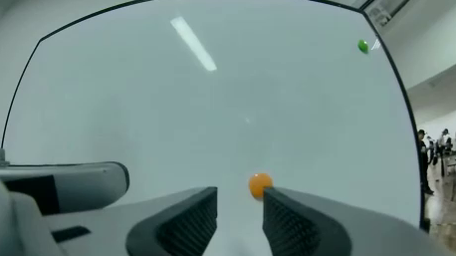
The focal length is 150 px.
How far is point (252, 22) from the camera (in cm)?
27.5
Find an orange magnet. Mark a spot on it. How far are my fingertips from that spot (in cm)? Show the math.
Where the fingertips would meet: at (229, 181), depth ~ 10.7 cm
Orange magnet: at (261, 183), depth ~ 17.5 cm
Ahead = object depth - fingertip depth = 17.5 - 10.7 = 6.8 cm
Right of the fingertips ~ 3.4 cm
Down from the fingertips ~ 3.8 cm
Straight-line distance = sqrt(ahead**2 + right**2 + down**2) = sqrt(6.8**2 + 3.4**2 + 3.8**2) = 8.5 cm
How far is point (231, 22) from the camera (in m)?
0.27
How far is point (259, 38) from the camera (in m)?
0.26
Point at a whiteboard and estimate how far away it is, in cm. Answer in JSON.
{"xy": [218, 85], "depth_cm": 22.2}
